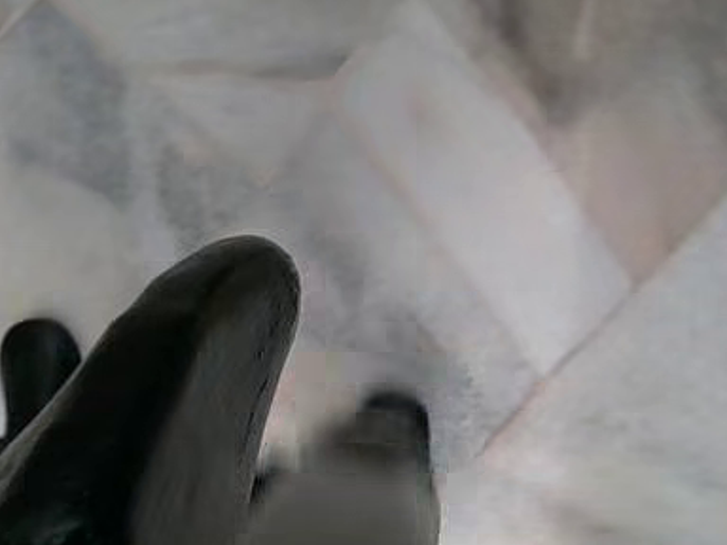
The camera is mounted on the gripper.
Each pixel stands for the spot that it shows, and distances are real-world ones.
line length the point at 549,513 to the point at 2,419 = 46 cm
spatial distance the point at 112,40 to the point at 78,105 = 6 cm
range to the point at 112,40 = 66 cm
the point at 549,513 camera distance = 61 cm
true distance the point at 324,216 to the point at 724,430 = 37 cm
depth reading for the point at 78,105 = 66 cm
